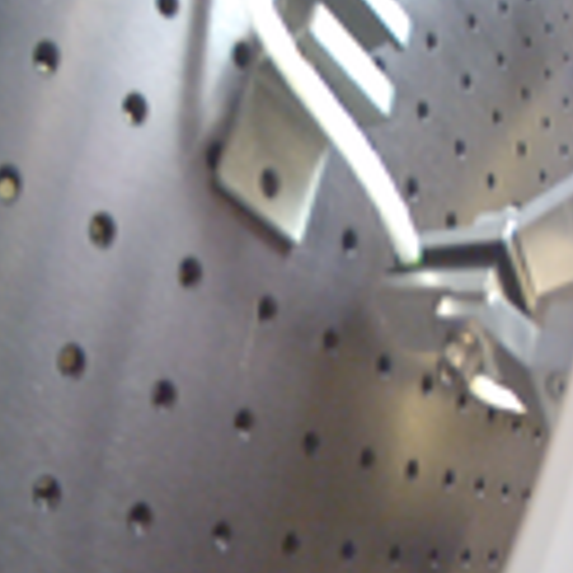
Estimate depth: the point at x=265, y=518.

approximately 14.3 centimeters

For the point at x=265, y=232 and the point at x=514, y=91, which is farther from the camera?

the point at x=514, y=91

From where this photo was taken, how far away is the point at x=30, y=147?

approximately 10.5 centimeters

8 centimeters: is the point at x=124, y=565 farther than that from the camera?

yes

